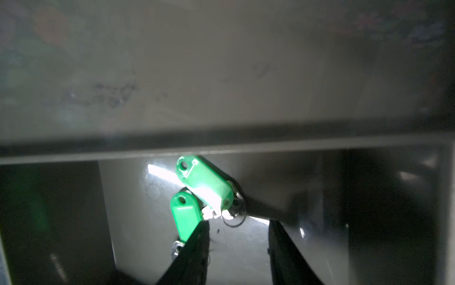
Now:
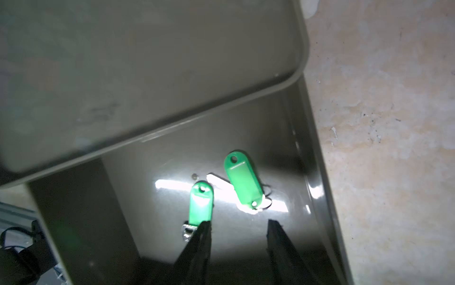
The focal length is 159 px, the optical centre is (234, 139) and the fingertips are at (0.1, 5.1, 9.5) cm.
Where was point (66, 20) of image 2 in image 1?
out of view
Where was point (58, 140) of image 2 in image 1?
[36, 117]
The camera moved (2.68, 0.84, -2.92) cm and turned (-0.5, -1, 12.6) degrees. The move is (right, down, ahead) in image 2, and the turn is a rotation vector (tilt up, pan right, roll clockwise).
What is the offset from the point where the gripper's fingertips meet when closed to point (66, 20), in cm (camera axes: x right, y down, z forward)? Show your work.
In image 1: out of view, so can't triangulate
Depth by eye ≈ 8.0 cm
Right of the camera ≈ -8.5 cm
Down from the camera ≈ -5.5 cm
Offset = (right, down, depth) − fingertips = (-8.5, -5.5, 8.0) − (0.1, 5.1, 9.5) = (-8.6, -10.6, -1.5) cm
Would the fingertips close on that exact spot? no
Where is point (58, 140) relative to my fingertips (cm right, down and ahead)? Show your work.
In image 1: (36, 117)
Lens distortion: small
Without the rotation = (36, 117) rotated by (0.5, 1, -12.6) degrees = (43, 159)
Disparity in y = 159 − 140 = 19 px
Pixels from centre = 159 − 139 = 20 px
Depth = (focal length × move down − pixels from centre × move ahead) / disparity = (159 × 0.84 − 20 × (-2.92)) / 19 = (133.56 − (-58.4)) / 19 = 191.96 / 19 = 10.1 cm
Right of the camera = (x − centre x) × depth / focal length = (58 − 234) × 10.1 / 159 = -11.2 cm
Down from the camera = (y − centre y) × depth / focal length = (140 − 139) × 10.1 / 159 = 0.1 cm
Offset = (right, down, depth) − fingertips = (-11.2, 0.1, 10.1) − (0.1, 5.1, 9.5) = (-11.3, -5.0, 0.6) cm
Would the fingertips close on that exact spot? no
